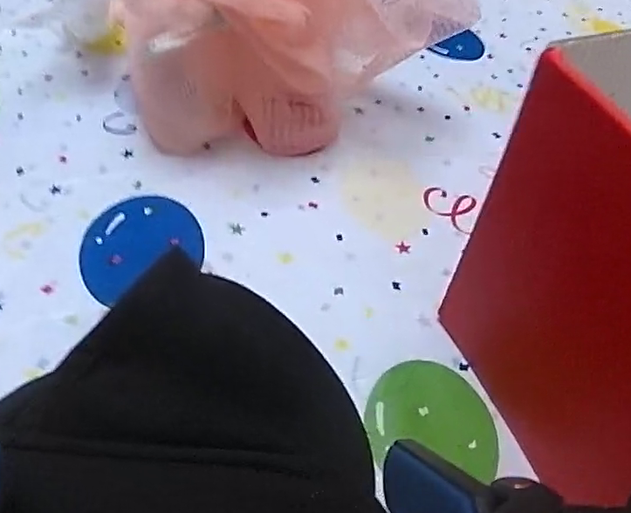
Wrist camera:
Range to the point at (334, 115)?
259 millimeters.
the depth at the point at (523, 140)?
153 millimeters.
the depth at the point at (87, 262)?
219 millimeters.
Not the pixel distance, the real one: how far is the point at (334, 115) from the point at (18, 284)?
138 millimeters.
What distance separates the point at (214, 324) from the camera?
180 millimeters.
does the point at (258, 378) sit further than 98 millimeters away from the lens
Yes.
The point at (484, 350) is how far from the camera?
196 millimeters.
